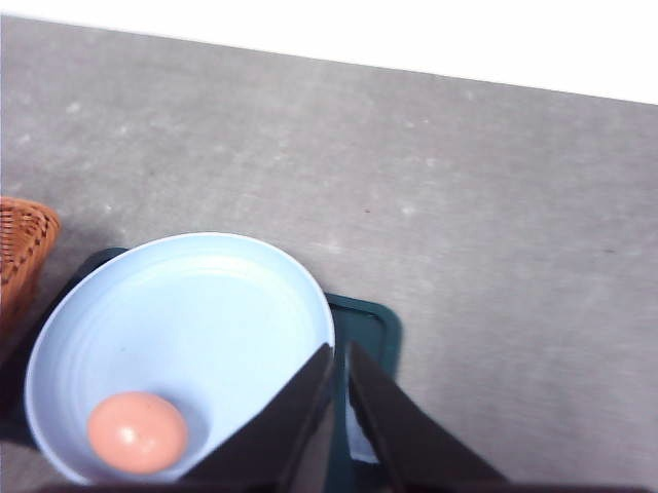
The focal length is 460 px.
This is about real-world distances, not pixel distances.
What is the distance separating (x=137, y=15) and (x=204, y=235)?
1.582 ft

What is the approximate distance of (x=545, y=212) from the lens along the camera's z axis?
1.538 feet

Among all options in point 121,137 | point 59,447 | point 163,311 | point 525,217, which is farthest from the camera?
point 121,137

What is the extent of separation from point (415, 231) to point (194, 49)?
0.447 m

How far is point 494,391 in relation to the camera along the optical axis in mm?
338

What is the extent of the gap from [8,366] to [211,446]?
0.163m

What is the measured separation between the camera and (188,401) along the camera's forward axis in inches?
12.50

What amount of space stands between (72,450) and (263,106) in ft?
1.402

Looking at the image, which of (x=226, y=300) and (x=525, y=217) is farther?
(x=525, y=217)

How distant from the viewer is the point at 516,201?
47.8 centimetres

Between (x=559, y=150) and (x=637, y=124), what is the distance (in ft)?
0.430

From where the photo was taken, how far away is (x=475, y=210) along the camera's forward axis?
467 mm

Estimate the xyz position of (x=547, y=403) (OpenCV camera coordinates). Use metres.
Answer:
(0.150, 0.113, 0.334)

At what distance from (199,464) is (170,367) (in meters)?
0.287

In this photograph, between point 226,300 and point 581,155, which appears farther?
point 581,155

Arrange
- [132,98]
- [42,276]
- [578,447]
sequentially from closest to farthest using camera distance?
[578,447] → [42,276] → [132,98]

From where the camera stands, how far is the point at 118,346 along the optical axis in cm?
34.1

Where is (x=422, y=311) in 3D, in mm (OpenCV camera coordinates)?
(69, 55, 382)

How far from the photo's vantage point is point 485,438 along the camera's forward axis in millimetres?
316

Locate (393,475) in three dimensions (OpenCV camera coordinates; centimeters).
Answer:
(0.8, 3.3, 6.7)

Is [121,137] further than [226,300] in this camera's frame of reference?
Yes

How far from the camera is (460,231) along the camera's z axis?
0.446 m

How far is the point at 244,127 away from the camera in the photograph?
54.6 cm
